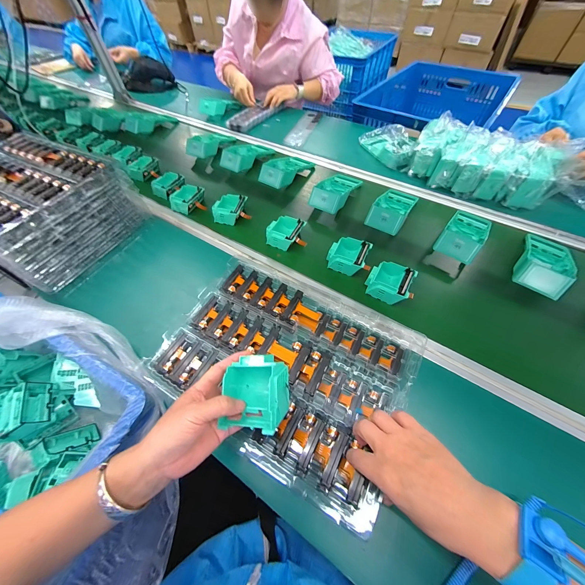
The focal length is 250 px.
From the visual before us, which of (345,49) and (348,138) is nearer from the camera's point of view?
(348,138)

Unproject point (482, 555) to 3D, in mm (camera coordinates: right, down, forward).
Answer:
(144, 200, 187)

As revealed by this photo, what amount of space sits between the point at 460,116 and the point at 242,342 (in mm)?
1712

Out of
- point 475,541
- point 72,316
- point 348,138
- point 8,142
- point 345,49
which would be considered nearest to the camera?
point 475,541

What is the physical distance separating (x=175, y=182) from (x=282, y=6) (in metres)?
0.800

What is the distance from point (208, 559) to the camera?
35.8 centimetres

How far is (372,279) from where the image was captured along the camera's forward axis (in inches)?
18.98

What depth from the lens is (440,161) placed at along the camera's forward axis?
653 mm

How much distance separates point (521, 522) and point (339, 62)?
195.9cm

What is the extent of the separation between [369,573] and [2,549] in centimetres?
35.8

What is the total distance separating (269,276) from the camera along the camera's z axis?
477 millimetres

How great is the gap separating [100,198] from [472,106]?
1727 mm

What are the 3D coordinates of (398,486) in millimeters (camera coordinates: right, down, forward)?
(100, 183, 231)

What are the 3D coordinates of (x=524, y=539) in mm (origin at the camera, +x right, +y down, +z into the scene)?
(167, 177, 176)

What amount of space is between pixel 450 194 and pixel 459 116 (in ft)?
3.441

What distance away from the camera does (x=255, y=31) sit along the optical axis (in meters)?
0.976

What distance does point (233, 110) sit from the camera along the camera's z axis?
1.070 m

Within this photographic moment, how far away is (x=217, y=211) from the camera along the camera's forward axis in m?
0.615

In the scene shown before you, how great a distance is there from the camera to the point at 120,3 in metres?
1.356

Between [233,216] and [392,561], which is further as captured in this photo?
[233,216]

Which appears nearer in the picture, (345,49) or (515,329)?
(515,329)

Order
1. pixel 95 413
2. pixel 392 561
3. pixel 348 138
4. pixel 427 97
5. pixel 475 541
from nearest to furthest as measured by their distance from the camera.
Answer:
pixel 475 541, pixel 392 561, pixel 95 413, pixel 348 138, pixel 427 97

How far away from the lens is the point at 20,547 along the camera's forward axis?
7.94 inches
